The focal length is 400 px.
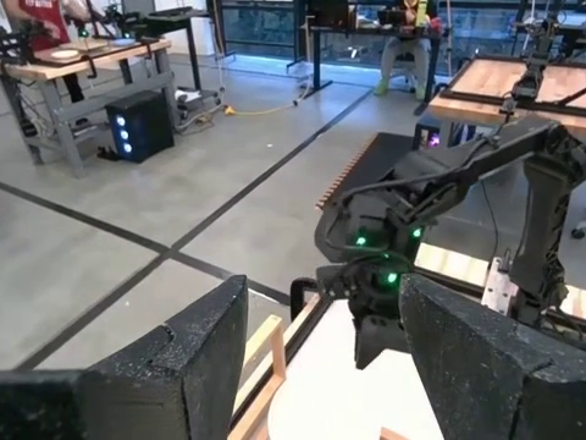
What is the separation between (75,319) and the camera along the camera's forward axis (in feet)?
6.620

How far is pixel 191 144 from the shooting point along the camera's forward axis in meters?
3.987

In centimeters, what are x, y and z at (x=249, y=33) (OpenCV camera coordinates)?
(-64.5, -275.3, 584.5)

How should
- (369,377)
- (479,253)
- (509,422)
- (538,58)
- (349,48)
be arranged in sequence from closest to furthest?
1. (509,422)
2. (369,377)
3. (538,58)
4. (479,253)
5. (349,48)

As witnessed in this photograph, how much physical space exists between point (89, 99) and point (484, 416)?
12.782 ft

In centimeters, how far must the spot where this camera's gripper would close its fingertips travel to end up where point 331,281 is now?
40.3

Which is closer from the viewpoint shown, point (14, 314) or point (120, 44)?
point (14, 314)

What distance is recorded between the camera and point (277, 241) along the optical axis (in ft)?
8.544

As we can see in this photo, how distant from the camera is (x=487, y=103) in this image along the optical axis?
204.6 centimetres

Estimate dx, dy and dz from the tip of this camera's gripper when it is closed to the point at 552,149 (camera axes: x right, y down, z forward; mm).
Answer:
(342, -115, 426)

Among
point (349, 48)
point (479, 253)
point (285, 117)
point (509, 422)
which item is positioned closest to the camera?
point (509, 422)

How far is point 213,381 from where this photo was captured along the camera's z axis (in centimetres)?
7.2

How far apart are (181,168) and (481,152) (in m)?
3.315

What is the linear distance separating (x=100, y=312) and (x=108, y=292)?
5.93 inches

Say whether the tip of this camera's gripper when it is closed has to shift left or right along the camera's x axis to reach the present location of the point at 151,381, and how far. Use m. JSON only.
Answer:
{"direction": "left", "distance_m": 0.026}

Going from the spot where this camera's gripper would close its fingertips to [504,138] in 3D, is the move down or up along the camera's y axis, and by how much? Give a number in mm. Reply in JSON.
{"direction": "up", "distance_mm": 124}

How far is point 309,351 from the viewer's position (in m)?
0.757

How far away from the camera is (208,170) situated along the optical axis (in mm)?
3506

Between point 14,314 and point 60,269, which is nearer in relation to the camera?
point 14,314

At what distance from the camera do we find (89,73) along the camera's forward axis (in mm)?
3614

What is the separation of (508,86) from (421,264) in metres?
1.809

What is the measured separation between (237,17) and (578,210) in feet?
16.513

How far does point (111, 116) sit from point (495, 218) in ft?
10.493

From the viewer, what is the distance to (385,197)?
45.8cm

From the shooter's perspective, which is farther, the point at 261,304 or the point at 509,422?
the point at 261,304

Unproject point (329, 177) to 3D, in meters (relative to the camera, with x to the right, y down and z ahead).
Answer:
(0.300, -0.354, 3.342)

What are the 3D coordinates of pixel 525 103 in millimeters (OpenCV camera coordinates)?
(1122, -563, 1914)
